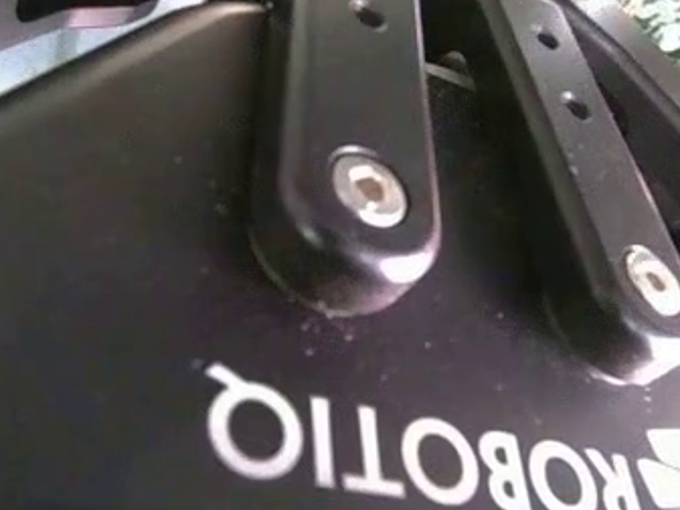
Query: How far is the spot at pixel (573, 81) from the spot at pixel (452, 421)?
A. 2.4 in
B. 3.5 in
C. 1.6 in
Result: A
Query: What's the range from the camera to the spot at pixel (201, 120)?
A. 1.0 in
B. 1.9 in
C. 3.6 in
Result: C
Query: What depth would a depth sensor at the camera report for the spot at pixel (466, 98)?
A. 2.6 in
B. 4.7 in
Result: B
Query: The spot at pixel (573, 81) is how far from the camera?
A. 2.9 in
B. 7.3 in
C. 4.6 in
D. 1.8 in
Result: C
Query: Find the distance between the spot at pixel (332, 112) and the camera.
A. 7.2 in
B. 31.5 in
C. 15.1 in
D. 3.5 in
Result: D
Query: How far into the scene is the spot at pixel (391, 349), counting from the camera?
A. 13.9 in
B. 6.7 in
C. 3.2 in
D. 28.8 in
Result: C
